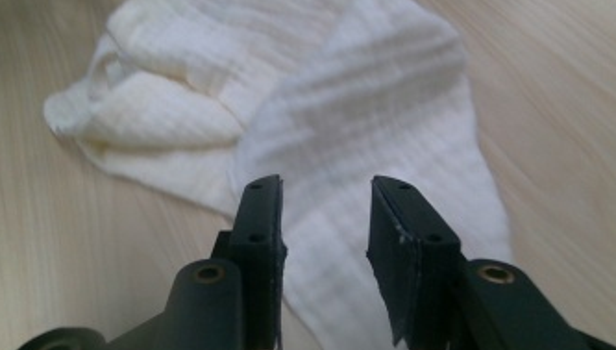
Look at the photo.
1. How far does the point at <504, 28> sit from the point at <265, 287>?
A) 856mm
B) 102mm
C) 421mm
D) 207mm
D
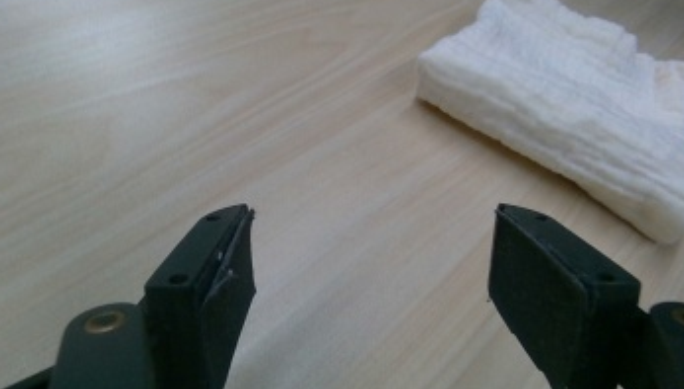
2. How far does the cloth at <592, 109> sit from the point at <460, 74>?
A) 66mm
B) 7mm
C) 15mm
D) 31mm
A
